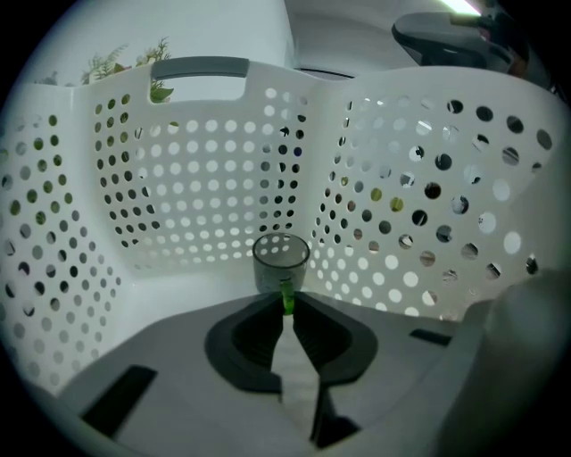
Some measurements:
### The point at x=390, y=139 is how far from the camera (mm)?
60 millimetres

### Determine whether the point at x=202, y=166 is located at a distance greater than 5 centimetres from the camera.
yes

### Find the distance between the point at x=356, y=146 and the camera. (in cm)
8.4 centimetres

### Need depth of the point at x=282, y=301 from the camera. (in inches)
3.7 inches

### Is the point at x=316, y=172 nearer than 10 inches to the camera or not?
yes

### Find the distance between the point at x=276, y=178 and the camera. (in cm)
11.7 centimetres

